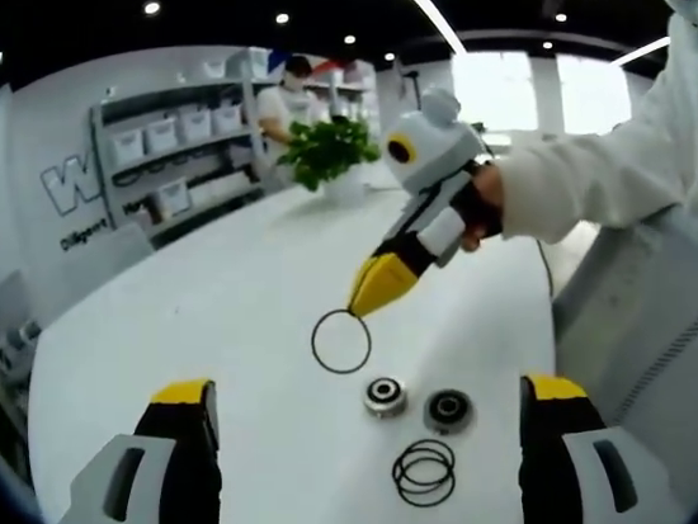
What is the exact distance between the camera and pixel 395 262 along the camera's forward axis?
0.574ft

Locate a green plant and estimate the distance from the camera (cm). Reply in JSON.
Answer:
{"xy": [329, 149], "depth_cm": 77.9}

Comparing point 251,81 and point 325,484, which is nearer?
point 325,484

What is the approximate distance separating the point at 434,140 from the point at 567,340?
0.946 ft

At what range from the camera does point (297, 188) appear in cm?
138.9

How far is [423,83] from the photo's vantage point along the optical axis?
4310mm

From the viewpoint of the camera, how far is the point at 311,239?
25.48 inches

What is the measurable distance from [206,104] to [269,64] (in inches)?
47.14

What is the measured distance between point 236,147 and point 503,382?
304.4 centimetres

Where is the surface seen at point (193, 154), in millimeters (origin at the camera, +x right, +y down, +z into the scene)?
(-1571, -1062, 2223)

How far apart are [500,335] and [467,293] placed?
0.306 ft

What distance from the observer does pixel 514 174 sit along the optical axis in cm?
19.3

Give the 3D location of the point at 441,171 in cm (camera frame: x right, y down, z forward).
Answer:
(7.5, -7.4, 20.3)

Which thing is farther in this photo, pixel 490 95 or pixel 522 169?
pixel 490 95

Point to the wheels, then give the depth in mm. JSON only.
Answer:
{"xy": [385, 396], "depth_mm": 213}

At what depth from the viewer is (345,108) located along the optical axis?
3.635 meters

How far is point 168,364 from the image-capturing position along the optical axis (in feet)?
1.012

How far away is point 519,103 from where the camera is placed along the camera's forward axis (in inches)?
138.82

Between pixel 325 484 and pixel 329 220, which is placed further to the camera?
pixel 329 220
